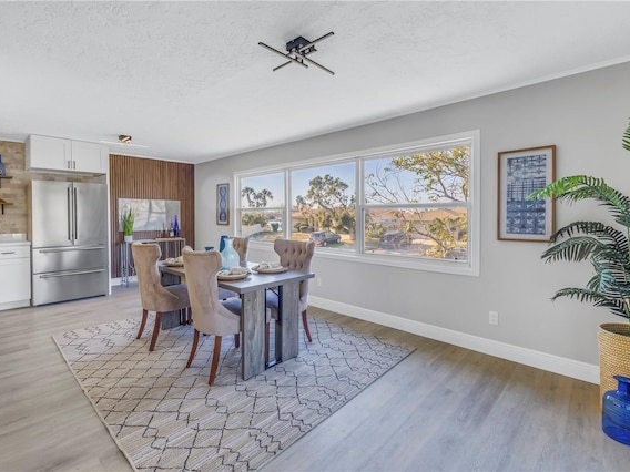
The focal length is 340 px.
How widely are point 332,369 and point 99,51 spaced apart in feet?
9.75

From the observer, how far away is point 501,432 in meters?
2.07

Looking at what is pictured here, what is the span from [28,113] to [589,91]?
17.6ft

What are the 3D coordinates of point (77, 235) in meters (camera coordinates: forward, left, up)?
(5.07, 3.61, 0.01)

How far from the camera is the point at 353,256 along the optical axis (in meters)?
4.36

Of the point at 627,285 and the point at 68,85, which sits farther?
the point at 68,85

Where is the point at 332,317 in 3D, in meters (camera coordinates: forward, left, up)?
(4.33, -0.22, -1.05)

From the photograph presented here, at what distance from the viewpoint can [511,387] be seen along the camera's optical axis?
2.60 meters

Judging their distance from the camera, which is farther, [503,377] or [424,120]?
[424,120]

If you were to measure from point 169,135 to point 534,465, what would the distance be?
507 cm

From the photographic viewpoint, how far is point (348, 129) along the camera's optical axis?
4325 mm

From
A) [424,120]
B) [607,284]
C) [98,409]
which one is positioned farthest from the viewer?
[424,120]

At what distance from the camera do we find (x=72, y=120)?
3940 millimetres

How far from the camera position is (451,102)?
3.33 metres

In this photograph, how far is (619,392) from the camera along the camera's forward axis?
2.01 metres

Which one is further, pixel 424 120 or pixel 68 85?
pixel 424 120

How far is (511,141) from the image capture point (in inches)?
118

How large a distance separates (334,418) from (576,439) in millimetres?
1435

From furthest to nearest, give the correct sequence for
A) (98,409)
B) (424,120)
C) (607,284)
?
(424,120) → (98,409) → (607,284)

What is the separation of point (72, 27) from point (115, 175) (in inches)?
182

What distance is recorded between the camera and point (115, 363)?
2959mm

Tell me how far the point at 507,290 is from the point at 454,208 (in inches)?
37.0

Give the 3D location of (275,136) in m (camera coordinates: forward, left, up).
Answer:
(4.82, 0.57, 1.42)
